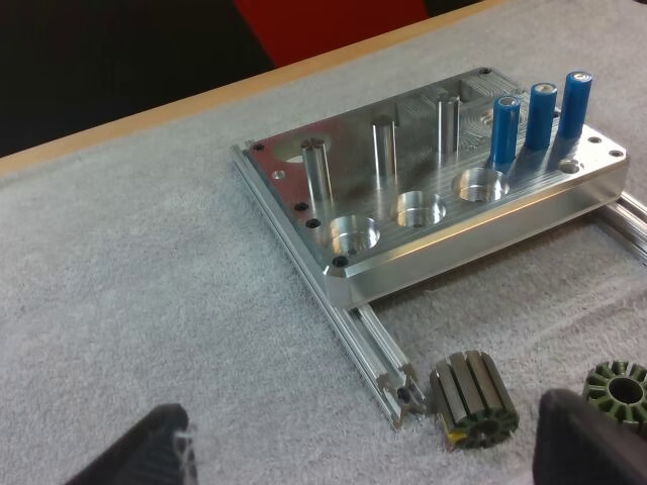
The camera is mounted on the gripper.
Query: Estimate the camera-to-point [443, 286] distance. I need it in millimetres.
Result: 449
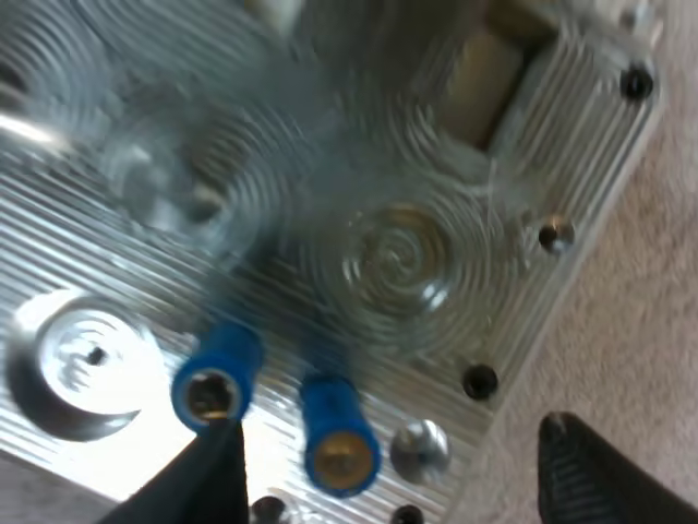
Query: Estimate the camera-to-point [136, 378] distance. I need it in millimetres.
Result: 186
